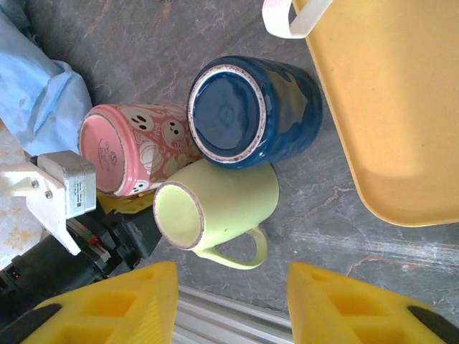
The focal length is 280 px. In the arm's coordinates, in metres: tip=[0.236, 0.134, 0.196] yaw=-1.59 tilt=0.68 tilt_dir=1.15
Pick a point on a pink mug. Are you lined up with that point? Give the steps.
Pink mug: pixel (133, 150)
Going straight down, the gripper lands at: (358, 179)
Error right in the picture ≈ -0.153 m
Error up in the picture ≈ 0.022 m
Picture right, in the arm's axes = (cos(yaw), sin(yaw)) = (cos(-1.59), sin(-1.59)) = (-0.019, -1.000)
Picture up, in the arm's axes = (-sin(yaw), cos(yaw)) = (1.000, -0.019)
Move = error right · picture right + error up · picture up = -0.153 · (-0.019, -1.000) + 0.022 · (1.000, -0.019) = (0.025, 0.153) m
Target = tip + move = (0.236, 0.134) + (0.025, 0.153) = (0.261, 0.287) m
Length of the move = √(0.025² + 0.153²) = 0.155 m
Lined up (within 0.02 m)? 0.155 ≥ 0.02, so no
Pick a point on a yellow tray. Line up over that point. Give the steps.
Yellow tray: pixel (387, 107)
Going straight down, the gripper lands at: (358, 179)
Error right in the picture ≈ 0.014 m
Error up in the picture ≈ 0.056 m
Picture right, in the arm's axes = (cos(yaw), sin(yaw)) = (cos(-1.59), sin(-1.59)) = (-0.019, -1.000)
Picture up, in the arm's axes = (-sin(yaw), cos(yaw)) = (1.000, -0.019)
Move = error right · picture right + error up · picture up = 0.014 · (-0.019, -1.000) + 0.056 · (1.000, -0.019) = (0.056, -0.015) m
Target = tip + move = (0.236, 0.134) + (0.056, -0.015) = (0.292, 0.119) m
Length of the move = √(0.056² + (-0.015)²) = 0.058 m
Lined up before the move (within 0.02 m)? 0.058 ≥ 0.02, so no
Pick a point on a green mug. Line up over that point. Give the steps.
Green mug: pixel (215, 207)
Going straight down, the gripper lands at: (358, 179)
Error right in the picture ≈ -0.085 m
Error up in the picture ≈ -0.020 m
Picture right, in the arm's axes = (cos(yaw), sin(yaw)) = (cos(-1.59), sin(-1.59)) = (-0.019, -1.000)
Picture up, in the arm's axes = (-sin(yaw), cos(yaw)) = (1.000, -0.019)
Move = error right · picture right + error up · picture up = -0.085 · (-0.019, -1.000) + (-0.020) · (1.000, -0.019) = (-0.018, 0.085) m
Target = tip + move = (0.236, 0.134) + (-0.018, 0.085) = (0.218, 0.219) m
Length of the move = √((-0.018)² + 0.085²) = 0.087 m
Lined up before the move (within 0.02 m)? 0.087 ≥ 0.02, so no
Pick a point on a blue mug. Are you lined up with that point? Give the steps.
Blue mug: pixel (251, 115)
Going straight down, the gripper lands at: (358, 179)
Error right in the picture ≈ -0.056 m
Error up in the picture ≈ 0.050 m
Picture right, in the arm's axes = (cos(yaw), sin(yaw)) = (cos(-1.59), sin(-1.59)) = (-0.019, -1.000)
Picture up, in the arm's axes = (-sin(yaw), cos(yaw)) = (1.000, -0.019)
Move = error right · picture right + error up · picture up = -0.056 · (-0.019, -1.000) + 0.050 · (1.000, -0.019) = (0.051, 0.055) m
Target = tip + move = (0.236, 0.134) + (0.051, 0.055) = (0.287, 0.189) m
Length of the move = √(0.051² + 0.055²) = 0.075 m
Lined up (within 0.02 m)? 0.075 ≥ 0.02, so no
